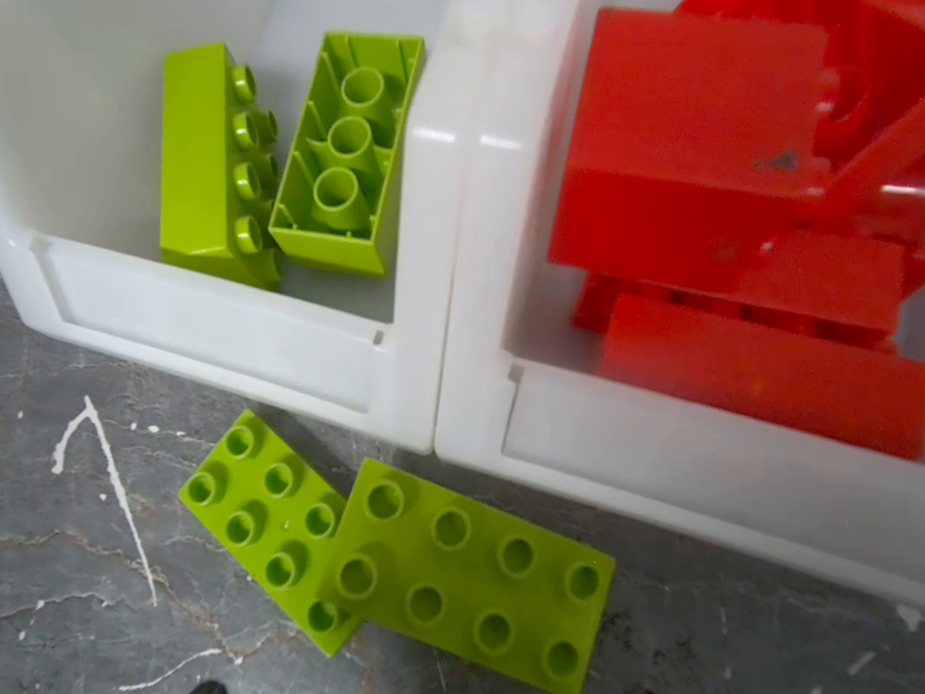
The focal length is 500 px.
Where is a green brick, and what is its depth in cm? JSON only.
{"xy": [442, 568], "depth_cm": 11.3}
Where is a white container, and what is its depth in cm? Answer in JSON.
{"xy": [32, 58], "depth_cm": 11.6}
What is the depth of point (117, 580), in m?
0.153
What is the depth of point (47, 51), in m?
0.118
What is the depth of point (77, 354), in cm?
17.1
